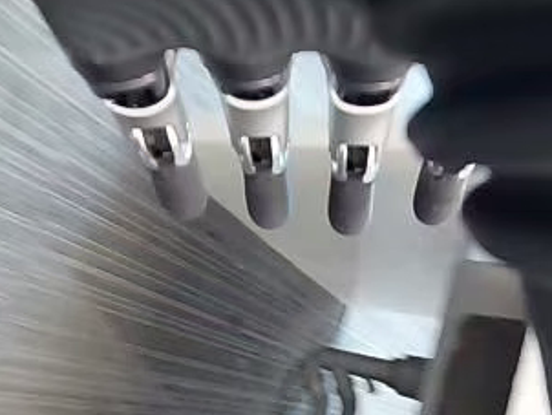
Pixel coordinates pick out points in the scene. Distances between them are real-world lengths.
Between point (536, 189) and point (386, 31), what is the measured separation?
0.088 ft

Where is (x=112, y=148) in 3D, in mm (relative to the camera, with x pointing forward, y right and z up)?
(1010, -271, 97)

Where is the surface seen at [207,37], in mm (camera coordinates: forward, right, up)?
(101, -11, 28)

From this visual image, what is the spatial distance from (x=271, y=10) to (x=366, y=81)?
50 millimetres

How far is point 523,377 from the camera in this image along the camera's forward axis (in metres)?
0.61

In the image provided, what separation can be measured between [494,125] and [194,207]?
0.14m

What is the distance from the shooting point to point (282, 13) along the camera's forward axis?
8.8 centimetres

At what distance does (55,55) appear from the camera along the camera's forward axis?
90.6 centimetres

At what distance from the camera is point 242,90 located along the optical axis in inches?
5.73

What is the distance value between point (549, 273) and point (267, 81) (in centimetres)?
9.4

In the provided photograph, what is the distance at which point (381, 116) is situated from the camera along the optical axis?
159mm

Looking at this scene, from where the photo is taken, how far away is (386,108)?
15.6 cm

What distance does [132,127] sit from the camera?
0.15 m

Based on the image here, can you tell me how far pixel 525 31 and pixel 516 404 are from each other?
0.66 meters

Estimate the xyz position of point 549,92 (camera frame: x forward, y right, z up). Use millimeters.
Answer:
(51, 26, 11)

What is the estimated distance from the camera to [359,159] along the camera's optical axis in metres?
0.18

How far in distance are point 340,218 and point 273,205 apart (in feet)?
0.10

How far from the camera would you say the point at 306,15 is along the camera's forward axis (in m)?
0.09
